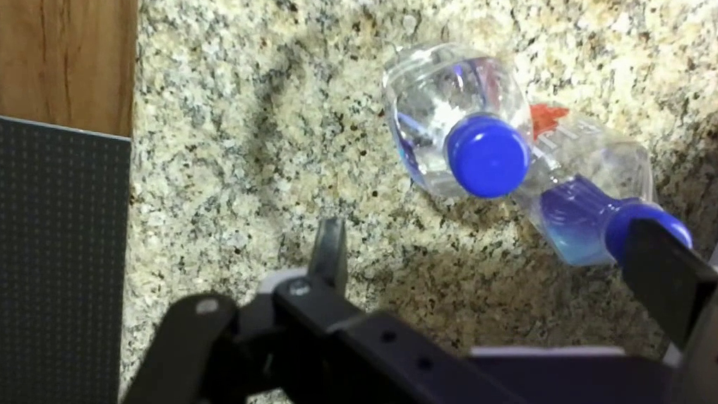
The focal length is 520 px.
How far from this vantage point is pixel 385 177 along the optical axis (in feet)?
1.260

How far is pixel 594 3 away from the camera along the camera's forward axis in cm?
34.0

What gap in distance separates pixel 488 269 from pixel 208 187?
22.5 cm

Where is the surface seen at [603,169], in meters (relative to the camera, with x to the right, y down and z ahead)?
(0.118, -0.016, 0.242)

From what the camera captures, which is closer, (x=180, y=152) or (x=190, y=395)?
(x=190, y=395)

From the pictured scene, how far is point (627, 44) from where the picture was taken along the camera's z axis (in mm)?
351

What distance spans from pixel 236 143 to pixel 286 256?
0.096 metres

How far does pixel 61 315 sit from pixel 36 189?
0.340 meters

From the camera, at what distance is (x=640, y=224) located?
147mm

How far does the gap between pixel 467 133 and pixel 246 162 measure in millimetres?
219

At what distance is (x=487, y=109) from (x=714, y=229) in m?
0.300

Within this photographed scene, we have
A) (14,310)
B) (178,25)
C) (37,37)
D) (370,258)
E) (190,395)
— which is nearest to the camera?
(190,395)

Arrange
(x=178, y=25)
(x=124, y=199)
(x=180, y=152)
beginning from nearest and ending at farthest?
(x=178, y=25), (x=180, y=152), (x=124, y=199)

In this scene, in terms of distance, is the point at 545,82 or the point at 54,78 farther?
the point at 54,78

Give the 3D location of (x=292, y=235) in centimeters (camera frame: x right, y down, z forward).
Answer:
(-5.0, 2.5, 40.0)

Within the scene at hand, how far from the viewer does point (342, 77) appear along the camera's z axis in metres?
0.357

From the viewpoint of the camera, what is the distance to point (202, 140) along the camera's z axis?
372mm

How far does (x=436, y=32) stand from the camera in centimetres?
34.6

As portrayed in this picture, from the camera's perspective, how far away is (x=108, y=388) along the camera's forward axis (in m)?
1.469

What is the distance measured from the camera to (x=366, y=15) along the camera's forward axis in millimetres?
342

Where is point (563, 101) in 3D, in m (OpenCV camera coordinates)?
(0.148, -0.073, 0.365)

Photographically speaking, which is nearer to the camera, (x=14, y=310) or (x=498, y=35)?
(x=498, y=35)

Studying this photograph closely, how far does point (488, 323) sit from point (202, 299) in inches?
14.27
